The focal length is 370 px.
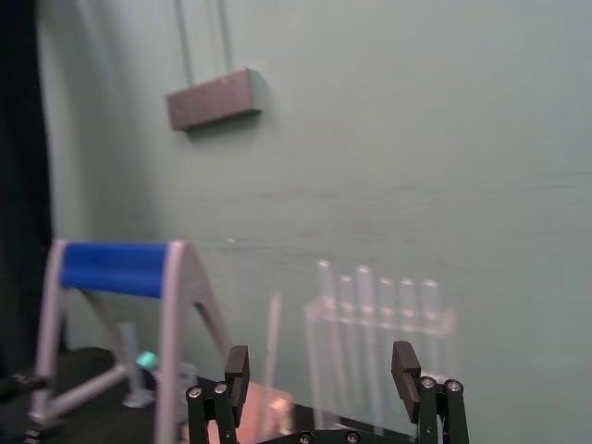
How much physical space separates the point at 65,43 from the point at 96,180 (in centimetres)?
43.2

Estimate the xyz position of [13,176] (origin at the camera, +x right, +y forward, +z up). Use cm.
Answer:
(-68.2, 86.0, 12.4)

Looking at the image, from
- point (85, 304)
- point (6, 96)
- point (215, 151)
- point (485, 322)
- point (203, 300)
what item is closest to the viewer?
point (203, 300)

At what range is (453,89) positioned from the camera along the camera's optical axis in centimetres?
60.0

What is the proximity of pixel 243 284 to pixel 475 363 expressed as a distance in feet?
1.783

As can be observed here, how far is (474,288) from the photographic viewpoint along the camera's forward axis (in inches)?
24.96

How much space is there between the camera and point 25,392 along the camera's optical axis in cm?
44.7

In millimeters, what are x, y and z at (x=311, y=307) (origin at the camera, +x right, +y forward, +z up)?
(14, 432, -94)

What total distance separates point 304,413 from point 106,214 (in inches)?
38.20

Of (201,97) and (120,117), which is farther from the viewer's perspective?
(120,117)

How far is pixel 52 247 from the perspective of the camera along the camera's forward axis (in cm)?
112.3

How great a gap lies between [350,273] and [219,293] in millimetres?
393

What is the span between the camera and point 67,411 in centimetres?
58.9

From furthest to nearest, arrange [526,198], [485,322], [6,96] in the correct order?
[6,96] → [485,322] → [526,198]

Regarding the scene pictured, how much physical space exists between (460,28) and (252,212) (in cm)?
54.7

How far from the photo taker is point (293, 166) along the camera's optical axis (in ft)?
2.577

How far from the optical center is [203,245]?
38.47 inches

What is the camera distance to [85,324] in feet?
4.303

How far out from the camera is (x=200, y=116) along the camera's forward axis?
847mm

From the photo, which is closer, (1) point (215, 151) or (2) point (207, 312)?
(2) point (207, 312)

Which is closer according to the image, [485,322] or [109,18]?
[485,322]

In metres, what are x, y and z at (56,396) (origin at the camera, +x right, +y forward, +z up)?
(-0.432, 0.642, -0.300)

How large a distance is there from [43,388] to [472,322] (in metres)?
0.661
